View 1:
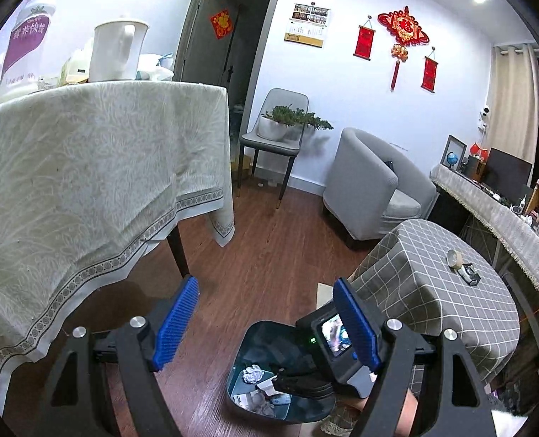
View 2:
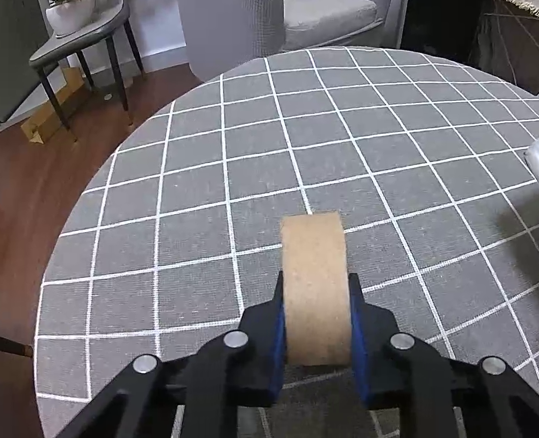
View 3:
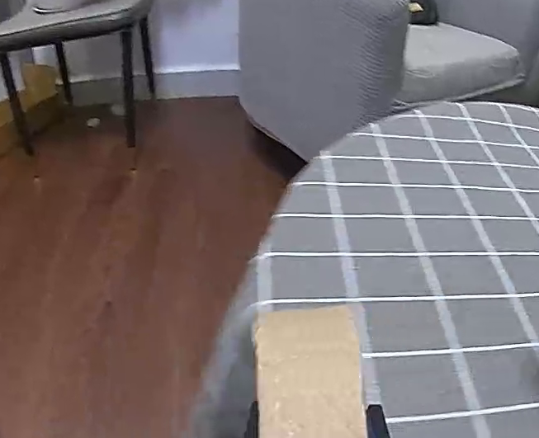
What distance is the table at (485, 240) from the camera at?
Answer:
26.5 centimeters
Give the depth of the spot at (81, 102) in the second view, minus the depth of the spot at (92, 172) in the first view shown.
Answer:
111.5 centimeters
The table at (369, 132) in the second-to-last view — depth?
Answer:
18.9 centimeters
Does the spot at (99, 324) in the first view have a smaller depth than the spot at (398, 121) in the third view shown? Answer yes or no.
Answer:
no
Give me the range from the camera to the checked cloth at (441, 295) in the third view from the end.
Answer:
27.6 centimeters
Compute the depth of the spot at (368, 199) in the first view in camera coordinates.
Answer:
111.4 centimeters
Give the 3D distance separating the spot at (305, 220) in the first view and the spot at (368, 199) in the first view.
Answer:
49.6 centimeters
